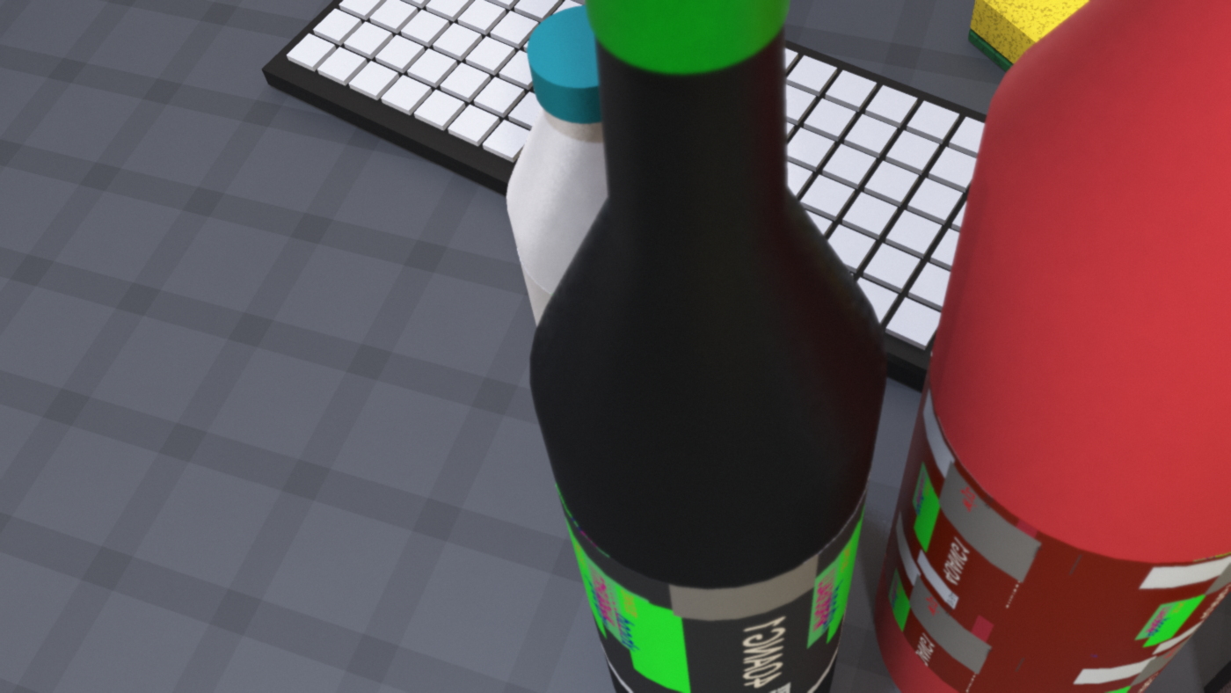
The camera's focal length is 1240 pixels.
What's the camera depth reading for the surface at [965, 340]?
It's roughly 26 cm from the lens.
the surface at [1046, 660] further from lens than the surface at [68, 91]
(Y/N)
N.
How big is the depth gap between the surface at [1118, 680] and the surface at [1210, 163]?
Around 14 cm, I think.
how far between the surface at [695, 688] and the surface at [68, 91]
About 44 cm apart.
Distance from the surface at [1046, 660] to the surface at [1210, 163]?
Just about 17 cm.
